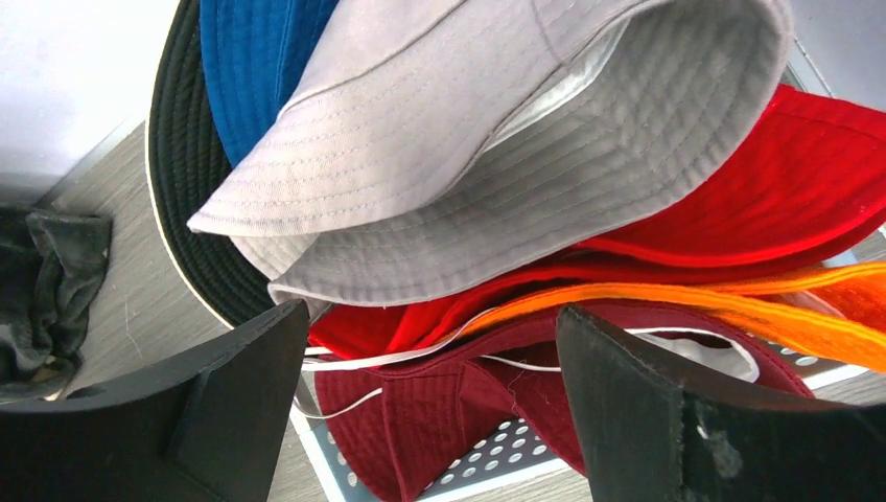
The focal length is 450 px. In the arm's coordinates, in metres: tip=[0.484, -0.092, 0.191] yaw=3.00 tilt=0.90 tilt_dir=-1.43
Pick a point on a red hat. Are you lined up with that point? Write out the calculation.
Red hat: at (450, 394)
Spot straight below the gripper: (452, 301)
Offset right in the image ~ -0.029 m
Offset up in the image ~ -0.069 m
Image right, in the arm's axes = (cos(yaw), sin(yaw)) = (cos(3.00), sin(3.00)) = (-0.990, 0.141)
Image up, in the arm's axes = (-sin(yaw), cos(yaw)) = (-0.141, -0.990)
Move = offset right * image right + offset up * image up = -0.029 * (-0.990, 0.141) + (-0.069) * (-0.141, -0.990) = (0.038, 0.064) m
New position = tip + move = (0.484, -0.092) + (0.038, 0.064) = (0.522, -0.028) m
Distance to move = sqrt(0.038**2 + 0.064**2) = 0.074 m
Lined up (within 0.02 m)? 0.074 >= 0.02, so no
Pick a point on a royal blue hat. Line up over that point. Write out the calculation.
Royal blue hat: at (259, 33)
Spot straight below the gripper: (452, 301)
Offset right in the image ~ -0.086 m
Offset up in the image ~ 0.114 m
Image right, in the arm's axes = (cos(yaw), sin(yaw)) = (cos(3.00), sin(3.00)) = (-0.990, 0.141)
Image up, in the arm's axes = (-sin(yaw), cos(yaw)) = (-0.141, -0.990)
Move = offset right * image right + offset up * image up = -0.086 * (-0.990, 0.141) + 0.114 * (-0.141, -0.990) = (0.069, -0.125) m
New position = tip + move = (0.484, -0.092) + (0.069, -0.125) = (0.553, -0.217) m
Distance to move = sqrt(0.069**2 + (-0.125)**2) = 0.143 m
Lined up to begin with (within 0.02 m)? 0.143 >= 0.02, so no
